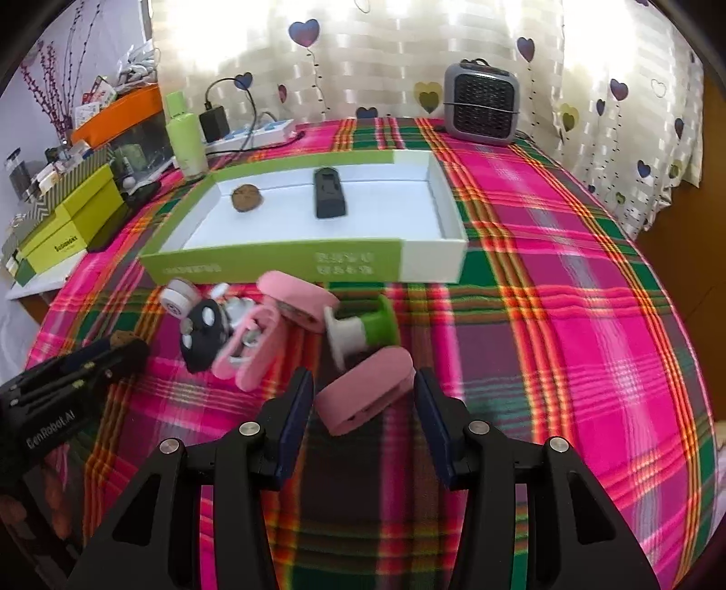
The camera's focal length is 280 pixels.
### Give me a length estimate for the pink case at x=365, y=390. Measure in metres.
0.047 metres

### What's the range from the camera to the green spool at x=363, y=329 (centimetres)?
12.9 centimetres

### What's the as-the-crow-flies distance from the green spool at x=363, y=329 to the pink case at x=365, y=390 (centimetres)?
2.9 centimetres

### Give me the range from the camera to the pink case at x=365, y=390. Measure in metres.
0.113 metres

